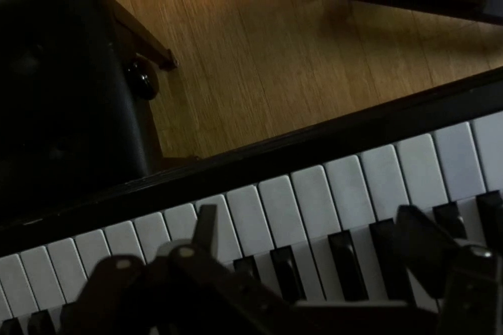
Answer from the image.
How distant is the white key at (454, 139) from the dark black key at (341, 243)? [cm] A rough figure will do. 10 cm
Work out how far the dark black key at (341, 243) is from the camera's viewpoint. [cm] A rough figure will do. 24 cm
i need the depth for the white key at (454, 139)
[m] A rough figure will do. 0.23 m
